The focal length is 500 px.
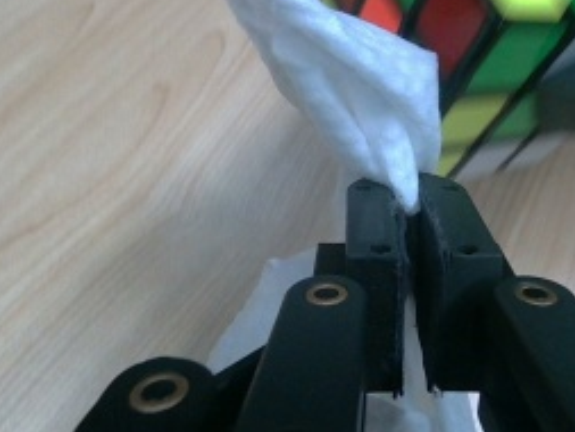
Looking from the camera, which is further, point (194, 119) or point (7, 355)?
point (194, 119)

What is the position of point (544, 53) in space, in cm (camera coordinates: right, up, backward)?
(4.7, 3.0, -8.4)

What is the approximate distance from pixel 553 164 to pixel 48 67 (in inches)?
9.30

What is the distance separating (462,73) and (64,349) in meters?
0.16

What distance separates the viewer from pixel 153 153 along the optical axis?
0.22 metres

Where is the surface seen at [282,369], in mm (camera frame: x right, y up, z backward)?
(0, -18, -59)

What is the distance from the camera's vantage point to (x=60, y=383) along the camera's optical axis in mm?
175

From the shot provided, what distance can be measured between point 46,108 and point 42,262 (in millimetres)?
74

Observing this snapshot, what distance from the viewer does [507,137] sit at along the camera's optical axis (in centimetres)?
11.1

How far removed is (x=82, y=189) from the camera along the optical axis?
0.687 feet

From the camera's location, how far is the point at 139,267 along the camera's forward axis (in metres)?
0.19

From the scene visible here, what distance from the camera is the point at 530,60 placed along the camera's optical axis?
3.35 inches

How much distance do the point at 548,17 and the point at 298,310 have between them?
6.3 centimetres

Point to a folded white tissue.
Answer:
[346,80]

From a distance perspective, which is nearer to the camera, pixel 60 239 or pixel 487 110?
pixel 487 110

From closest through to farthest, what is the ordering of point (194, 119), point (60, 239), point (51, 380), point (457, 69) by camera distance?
1. point (457, 69)
2. point (51, 380)
3. point (60, 239)
4. point (194, 119)

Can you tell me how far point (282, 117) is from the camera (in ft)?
0.74

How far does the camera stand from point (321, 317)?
0.07 meters
